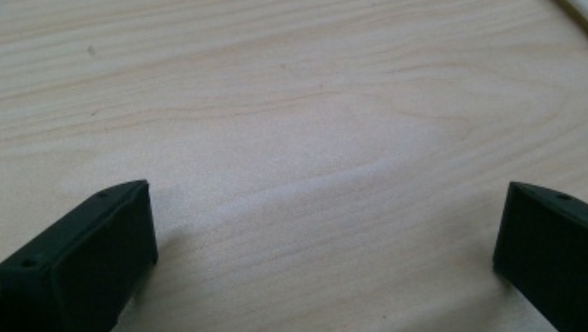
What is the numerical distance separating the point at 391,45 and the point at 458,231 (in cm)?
7.3

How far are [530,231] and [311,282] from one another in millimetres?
53

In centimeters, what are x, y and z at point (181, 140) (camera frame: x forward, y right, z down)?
(11.8, -3.6, -0.8)

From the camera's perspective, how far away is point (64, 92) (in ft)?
0.416

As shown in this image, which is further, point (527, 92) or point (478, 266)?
point (527, 92)

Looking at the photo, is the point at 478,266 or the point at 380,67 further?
the point at 380,67

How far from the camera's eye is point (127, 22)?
143mm

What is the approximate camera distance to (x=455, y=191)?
0.359 feet

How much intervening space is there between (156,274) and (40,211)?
42 millimetres

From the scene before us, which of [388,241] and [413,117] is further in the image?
[413,117]

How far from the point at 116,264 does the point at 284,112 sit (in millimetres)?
72

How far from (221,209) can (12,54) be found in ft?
0.341

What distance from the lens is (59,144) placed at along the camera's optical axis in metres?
0.117

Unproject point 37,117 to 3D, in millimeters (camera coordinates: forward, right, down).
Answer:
(122, -87, -16)

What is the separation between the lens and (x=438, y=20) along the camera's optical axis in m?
0.144

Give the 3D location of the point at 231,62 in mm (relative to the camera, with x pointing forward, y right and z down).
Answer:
(133, -23, -38)

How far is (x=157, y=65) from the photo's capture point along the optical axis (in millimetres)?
133

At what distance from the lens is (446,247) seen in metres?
0.101

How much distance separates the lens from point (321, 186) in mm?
110

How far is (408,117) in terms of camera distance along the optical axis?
122 mm
